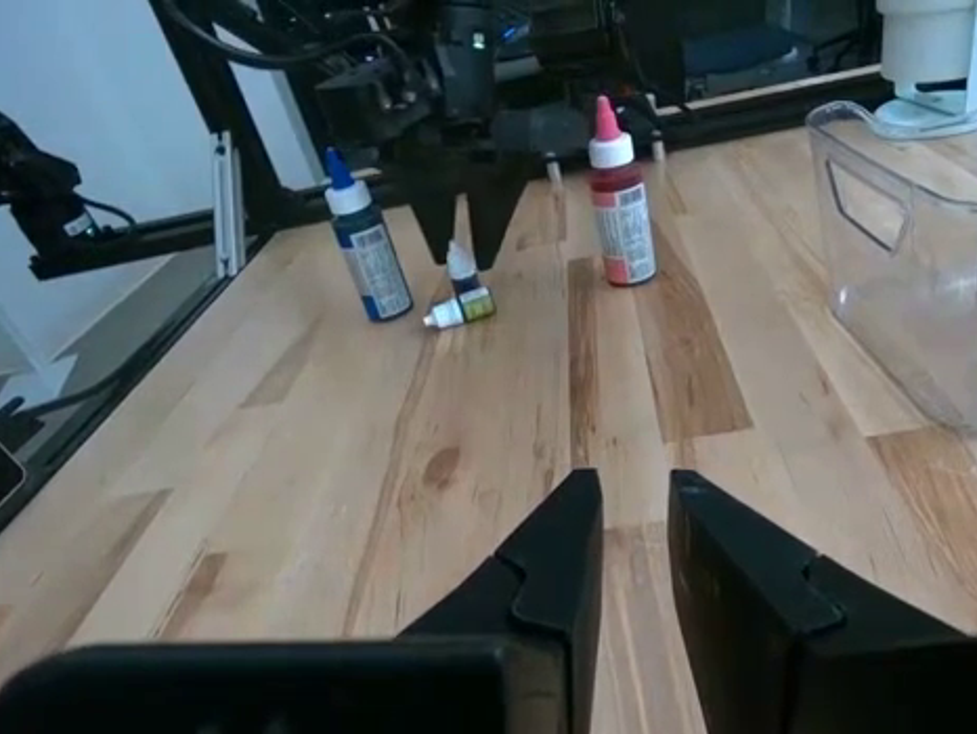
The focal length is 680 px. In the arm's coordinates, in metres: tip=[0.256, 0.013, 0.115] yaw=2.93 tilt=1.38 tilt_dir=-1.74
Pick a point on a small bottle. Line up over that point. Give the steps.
Small bottle: pixel (617, 175)
Spot straight below the gripper: below the picture
Offset right in the picture ≈ 0.011 m
Offset up in the picture ≈ 0.347 m
Picture right, in the arm's axes = (cos(yaw), sin(yaw)) = (cos(2.93), sin(2.93)) = (-0.978, 0.210)
Picture up, in the arm's axes = (-sin(yaw), cos(yaw)) = (-0.210, -0.978)
Move = offset right * picture right + offset up * picture up = 0.011 * (-0.978, 0.210) + 0.347 * (-0.210, -0.978) = (-0.084, -0.337) m
New position = tip + move = (0.256, 0.013) + (-0.084, -0.337) = (0.172, -0.324) m
Distance to move = sqrt((-0.084)^2 + (-0.337)^2) = 0.347 m
Lined up to begin with (within 0.02 m)? 0.347 >= 0.02, so no
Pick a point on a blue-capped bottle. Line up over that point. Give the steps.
Blue-capped bottle: pixel (357, 217)
Spot straight below the gripper: below the picture
Offset right in the picture ≈ -0.163 m
Offset up in the picture ≈ 0.361 m
Picture right, in the arm's axes = (cos(yaw), sin(yaw)) = (cos(2.93), sin(2.93)) = (-0.978, 0.210)
Picture up, in the arm's axes = (-sin(yaw), cos(yaw)) = (-0.210, -0.978)
Move = offset right * picture right + offset up * picture up = -0.163 * (-0.978, 0.210) + 0.361 * (-0.210, -0.978) = (0.084, -0.387) m
New position = tip + move = (0.256, 0.013) + (0.084, -0.387) = (0.340, -0.374) m
Distance to move = sqrt(0.084^2 + (-0.387)^2) = 0.396 m
Lined up to begin with (within 0.02 m)? 0.396 >= 0.02, so no
